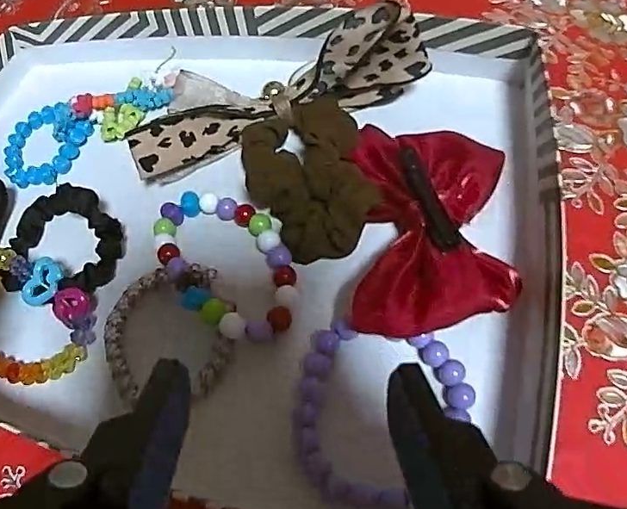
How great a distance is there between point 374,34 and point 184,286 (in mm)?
133

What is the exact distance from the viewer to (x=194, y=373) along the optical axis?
0.193 meters

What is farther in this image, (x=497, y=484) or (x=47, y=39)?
(x=47, y=39)

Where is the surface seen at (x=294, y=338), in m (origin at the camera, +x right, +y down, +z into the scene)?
(-0.007, 0.032, 0.197)

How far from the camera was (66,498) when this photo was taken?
0.070 metres

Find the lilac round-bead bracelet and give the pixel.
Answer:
[358,416]

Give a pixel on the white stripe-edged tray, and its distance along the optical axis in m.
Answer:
[220, 21], 0.264 m

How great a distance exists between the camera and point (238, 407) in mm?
185

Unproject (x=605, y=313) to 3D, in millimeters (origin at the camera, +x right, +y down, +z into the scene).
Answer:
(117, 24, 188)

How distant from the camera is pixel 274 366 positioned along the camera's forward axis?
19.1cm

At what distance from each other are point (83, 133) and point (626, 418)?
293 millimetres

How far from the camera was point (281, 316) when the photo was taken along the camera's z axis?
0.647 feet

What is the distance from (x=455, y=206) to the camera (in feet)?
0.658

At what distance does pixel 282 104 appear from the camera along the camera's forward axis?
0.777 feet

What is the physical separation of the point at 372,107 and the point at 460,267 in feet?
0.360

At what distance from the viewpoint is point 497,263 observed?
18.7 cm

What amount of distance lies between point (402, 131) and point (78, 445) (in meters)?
0.197

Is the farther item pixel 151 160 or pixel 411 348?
pixel 151 160

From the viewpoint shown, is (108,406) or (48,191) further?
(48,191)
